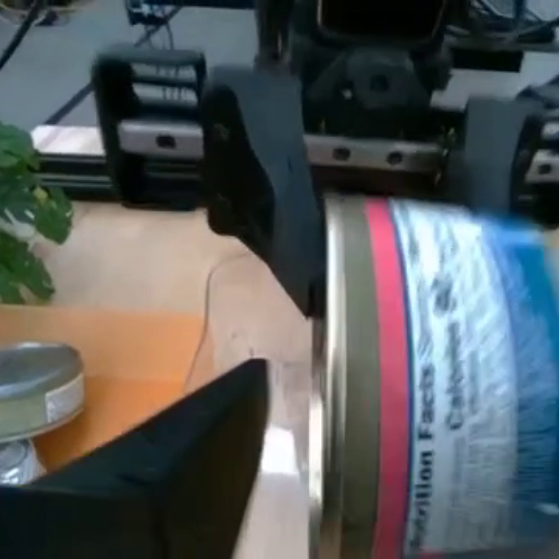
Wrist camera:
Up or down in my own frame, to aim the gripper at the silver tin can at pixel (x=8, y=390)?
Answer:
down
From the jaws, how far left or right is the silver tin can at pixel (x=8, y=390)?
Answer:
left 22 cm
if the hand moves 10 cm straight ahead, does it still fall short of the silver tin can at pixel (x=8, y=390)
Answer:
yep
